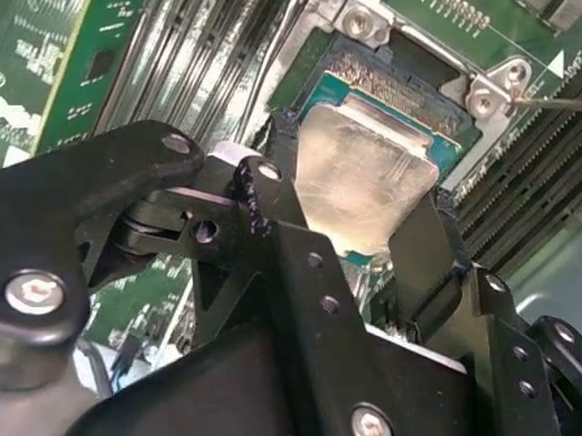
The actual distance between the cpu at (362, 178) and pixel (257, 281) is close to 6.5 cm.
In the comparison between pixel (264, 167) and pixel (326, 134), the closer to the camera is pixel (264, 167).
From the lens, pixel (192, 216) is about 10.5 cm away.
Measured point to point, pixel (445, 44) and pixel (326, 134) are 4.9 cm apart.
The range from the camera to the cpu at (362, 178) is 14.5 cm.
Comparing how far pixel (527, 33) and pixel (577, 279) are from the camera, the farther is pixel (577, 279).
